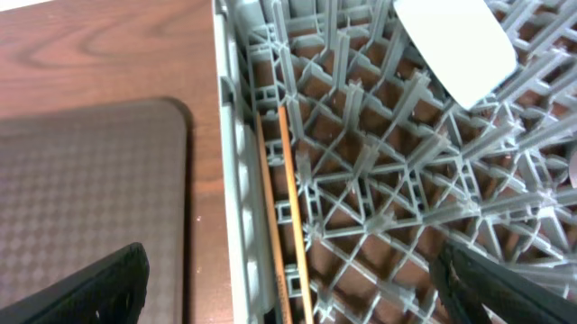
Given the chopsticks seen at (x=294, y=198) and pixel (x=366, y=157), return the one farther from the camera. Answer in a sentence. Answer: The chopsticks seen at (x=294, y=198) are deeper.
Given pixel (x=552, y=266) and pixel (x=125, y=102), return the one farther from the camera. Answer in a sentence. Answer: Pixel (x=125, y=102) is deeper.
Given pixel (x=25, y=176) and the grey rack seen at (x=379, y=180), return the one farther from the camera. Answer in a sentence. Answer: Pixel (x=25, y=176) is deeper.
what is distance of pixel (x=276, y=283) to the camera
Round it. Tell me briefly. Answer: Approximately 0.27 m.
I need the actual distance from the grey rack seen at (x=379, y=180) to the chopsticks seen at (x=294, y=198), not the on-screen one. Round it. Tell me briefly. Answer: Roughly 0.09 m in a straight line.
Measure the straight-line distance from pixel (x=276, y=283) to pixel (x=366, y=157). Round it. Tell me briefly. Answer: Straight line: 0.14 m.
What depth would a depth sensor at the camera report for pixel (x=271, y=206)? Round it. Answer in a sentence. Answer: I'd say 0.29 m.
